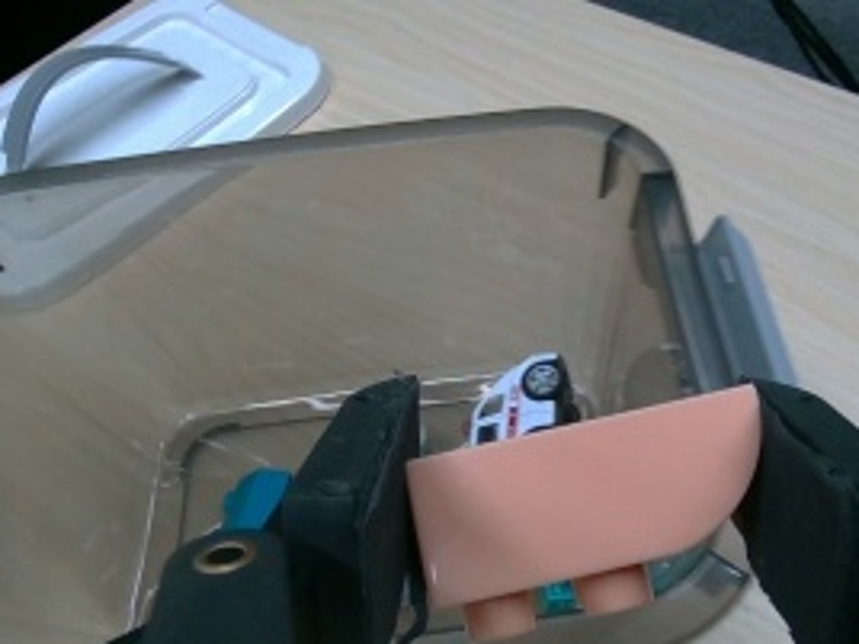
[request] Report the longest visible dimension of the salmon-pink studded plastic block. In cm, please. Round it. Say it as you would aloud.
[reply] four centimetres
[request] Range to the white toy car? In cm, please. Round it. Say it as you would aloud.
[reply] twenty-six centimetres
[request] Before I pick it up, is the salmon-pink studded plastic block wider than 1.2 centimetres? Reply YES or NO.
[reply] YES
